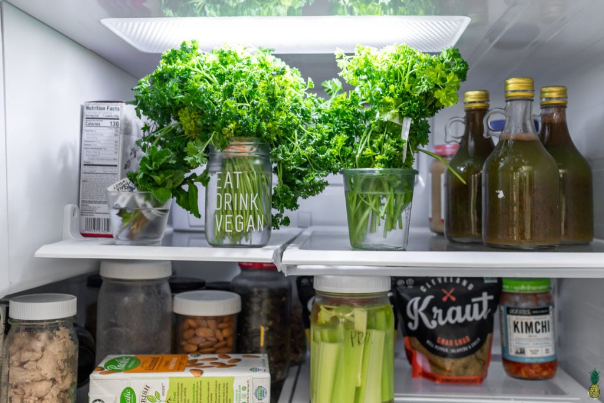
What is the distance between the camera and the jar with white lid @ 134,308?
119.6cm
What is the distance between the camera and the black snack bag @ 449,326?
124.1cm
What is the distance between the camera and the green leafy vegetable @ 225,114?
106.6cm
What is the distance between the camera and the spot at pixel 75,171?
120.1cm
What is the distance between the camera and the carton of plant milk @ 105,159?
119.6cm
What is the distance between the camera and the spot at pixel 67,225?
115.7cm
